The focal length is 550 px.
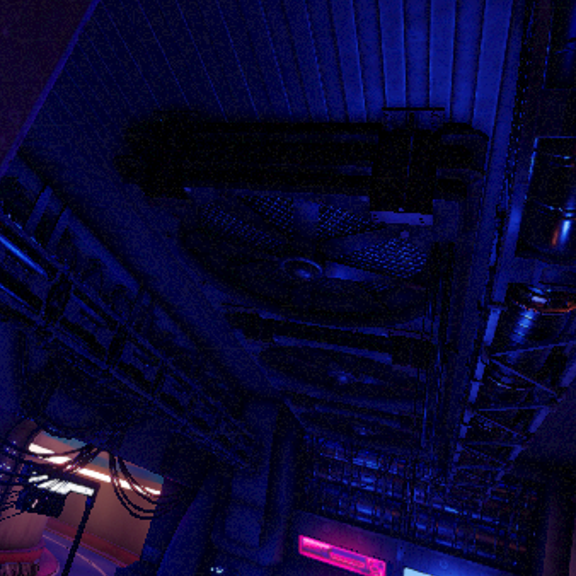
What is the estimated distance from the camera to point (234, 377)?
75.3ft

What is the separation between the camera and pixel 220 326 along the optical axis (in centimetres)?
1730

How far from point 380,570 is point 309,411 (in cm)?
1076

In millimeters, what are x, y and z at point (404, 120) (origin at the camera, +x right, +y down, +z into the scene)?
(1493, -2255, 7449)

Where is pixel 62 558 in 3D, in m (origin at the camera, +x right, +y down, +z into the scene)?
(-22.28, 26.27, 51.96)

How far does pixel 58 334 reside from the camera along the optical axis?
33.1 feet

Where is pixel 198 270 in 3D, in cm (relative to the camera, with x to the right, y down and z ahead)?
(-186, -38, 1084)

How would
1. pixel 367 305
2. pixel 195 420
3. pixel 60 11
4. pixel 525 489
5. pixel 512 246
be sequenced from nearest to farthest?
pixel 60 11 → pixel 512 246 → pixel 367 305 → pixel 195 420 → pixel 525 489

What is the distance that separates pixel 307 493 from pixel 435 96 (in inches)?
930

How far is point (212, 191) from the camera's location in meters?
7.88

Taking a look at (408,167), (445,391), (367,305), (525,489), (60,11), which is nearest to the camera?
(60,11)

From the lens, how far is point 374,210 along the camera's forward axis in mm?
7412

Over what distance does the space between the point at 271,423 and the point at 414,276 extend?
15746 mm

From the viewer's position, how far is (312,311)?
11872 mm

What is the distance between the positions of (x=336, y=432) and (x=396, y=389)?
22.7ft

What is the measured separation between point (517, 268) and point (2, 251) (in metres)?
7.51

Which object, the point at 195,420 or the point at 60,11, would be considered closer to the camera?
the point at 60,11

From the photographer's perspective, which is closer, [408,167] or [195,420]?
[408,167]

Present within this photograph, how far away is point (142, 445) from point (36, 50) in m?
20.6

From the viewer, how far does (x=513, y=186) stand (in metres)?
4.89

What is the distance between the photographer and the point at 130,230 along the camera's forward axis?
492 inches

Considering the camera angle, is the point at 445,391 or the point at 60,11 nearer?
the point at 60,11

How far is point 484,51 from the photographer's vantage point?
634 centimetres
